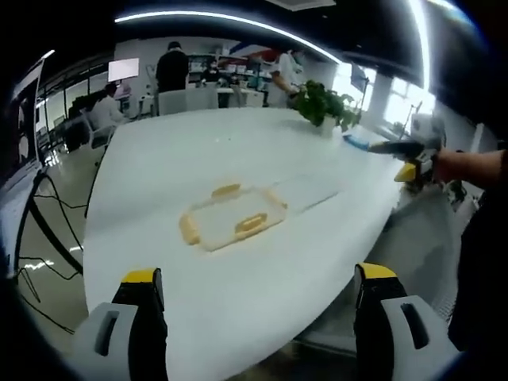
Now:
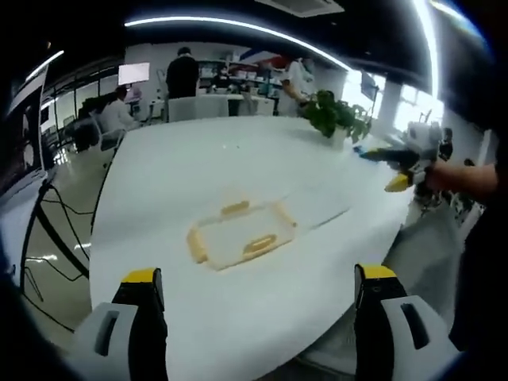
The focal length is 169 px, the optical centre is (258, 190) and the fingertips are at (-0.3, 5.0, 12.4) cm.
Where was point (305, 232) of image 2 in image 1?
[296, 214]
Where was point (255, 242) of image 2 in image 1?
[246, 221]
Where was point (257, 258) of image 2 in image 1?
[249, 238]
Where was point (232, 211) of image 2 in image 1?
[222, 193]
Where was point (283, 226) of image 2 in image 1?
[274, 207]
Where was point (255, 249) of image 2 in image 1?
[246, 228]
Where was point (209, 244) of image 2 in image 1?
[200, 226]
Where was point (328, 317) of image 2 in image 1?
[323, 298]
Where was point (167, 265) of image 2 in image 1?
[160, 250]
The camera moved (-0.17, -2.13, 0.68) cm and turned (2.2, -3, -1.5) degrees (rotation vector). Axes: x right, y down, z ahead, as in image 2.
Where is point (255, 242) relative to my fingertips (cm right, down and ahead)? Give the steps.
Match in image 1: (246, 221)
Lens distortion: too large to triangulate
Depth ≈ 25.7 cm
Right of the camera ≈ -0.5 cm
Down from the camera ≈ 8.1 cm
From the fingertips = (right, down, depth) - fingertips = (-0.5, 8.1, 25.7) - (-0.3, 5.0, 12.4) = (-0.2, 3.1, 13.3) cm
If I closed now, would that point be between the fingertips? no
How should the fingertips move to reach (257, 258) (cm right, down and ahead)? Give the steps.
Match in image 1: (249, 238)
Lens distortion: too large to triangulate
Depth ≈ 26.9 cm
Right of the camera ≈ -0.2 cm
Down from the camera ≈ 11.4 cm
From the fingertips = (right, down, depth) - fingertips = (-0.2, 11.4, 26.9) - (-0.3, 5.0, 12.4) = (0.1, 6.4, 14.5) cm
If I closed now, would that point be between the fingertips? no
